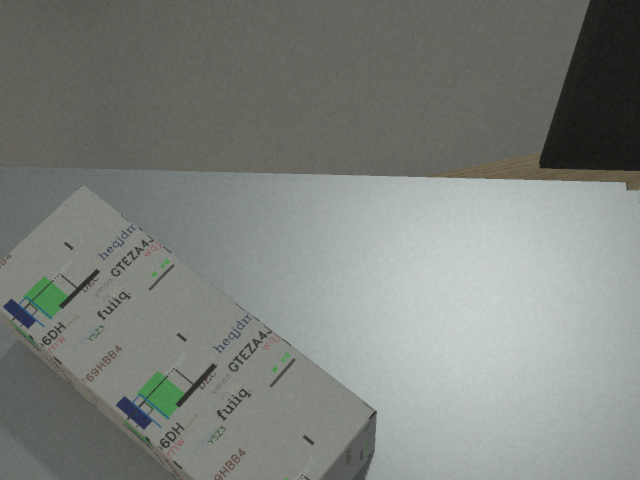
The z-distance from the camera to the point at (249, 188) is 585 mm.
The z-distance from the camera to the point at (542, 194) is 575 mm.
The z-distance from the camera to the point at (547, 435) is 505 mm.
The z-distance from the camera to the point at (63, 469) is 506 mm.
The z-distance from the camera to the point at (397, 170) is 2020 mm.
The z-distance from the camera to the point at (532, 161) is 972 mm.
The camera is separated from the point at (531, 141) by 2041 mm.
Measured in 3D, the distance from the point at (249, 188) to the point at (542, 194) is 182 mm.
